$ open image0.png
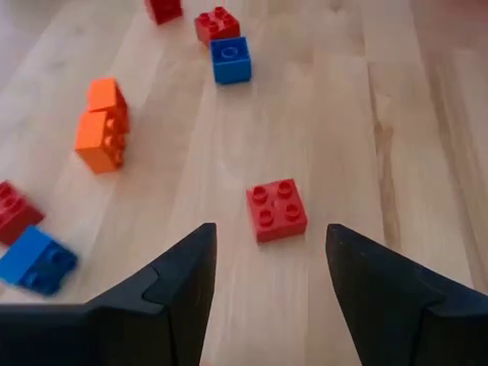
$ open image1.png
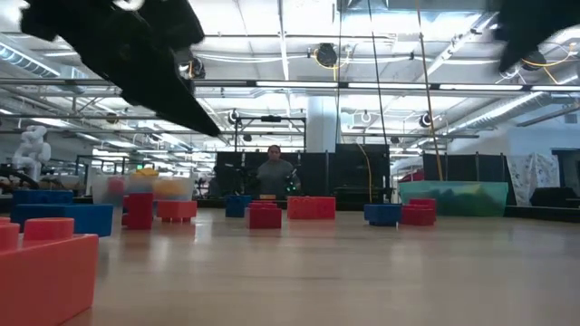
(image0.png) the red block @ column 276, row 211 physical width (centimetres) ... 3.2
